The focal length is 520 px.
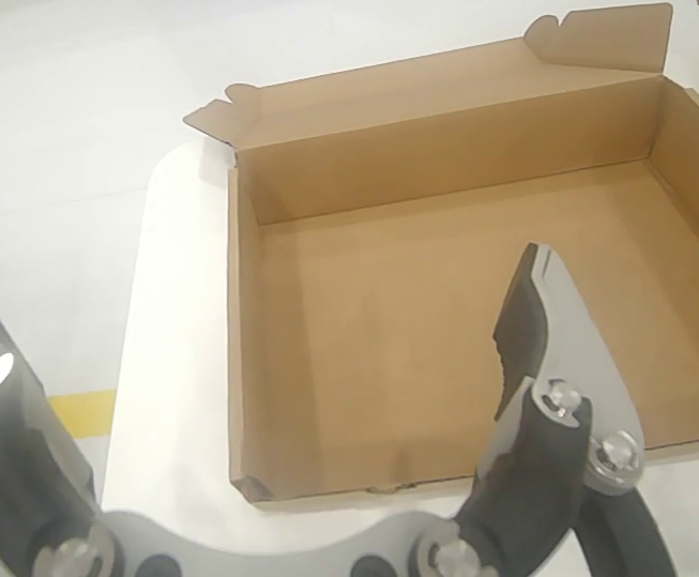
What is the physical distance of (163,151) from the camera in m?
1.556

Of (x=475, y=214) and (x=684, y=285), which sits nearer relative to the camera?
(x=684, y=285)

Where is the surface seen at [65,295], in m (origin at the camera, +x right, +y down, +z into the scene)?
(-0.753, 0.027, 1.283)

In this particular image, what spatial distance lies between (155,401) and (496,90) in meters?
0.341

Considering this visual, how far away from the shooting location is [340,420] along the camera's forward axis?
1.054 feet

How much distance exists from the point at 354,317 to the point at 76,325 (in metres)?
1.118

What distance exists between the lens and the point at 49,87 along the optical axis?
1.834m

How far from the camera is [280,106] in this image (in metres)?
0.563

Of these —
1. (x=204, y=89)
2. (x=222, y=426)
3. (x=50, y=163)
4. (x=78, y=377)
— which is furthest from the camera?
(x=204, y=89)

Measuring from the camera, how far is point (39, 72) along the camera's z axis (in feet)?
6.254

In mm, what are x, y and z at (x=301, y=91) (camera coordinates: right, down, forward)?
(-54, -227, 572)

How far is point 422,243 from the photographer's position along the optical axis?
15.19 inches

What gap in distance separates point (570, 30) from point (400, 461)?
43.8 centimetres

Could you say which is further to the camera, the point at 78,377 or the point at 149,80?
the point at 149,80

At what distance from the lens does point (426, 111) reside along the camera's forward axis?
0.369 metres

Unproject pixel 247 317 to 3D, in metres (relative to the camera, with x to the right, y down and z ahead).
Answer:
(-0.061, 0.018, 0.310)

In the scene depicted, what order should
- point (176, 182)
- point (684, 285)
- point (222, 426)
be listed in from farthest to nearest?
point (176, 182)
point (684, 285)
point (222, 426)

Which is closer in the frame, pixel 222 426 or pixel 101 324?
pixel 222 426

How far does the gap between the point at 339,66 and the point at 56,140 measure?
3.402ft

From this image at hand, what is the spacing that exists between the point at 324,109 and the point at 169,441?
1.073 ft

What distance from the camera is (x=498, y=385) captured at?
32.7 centimetres

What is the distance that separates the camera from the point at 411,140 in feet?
1.235

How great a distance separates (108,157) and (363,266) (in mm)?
1485
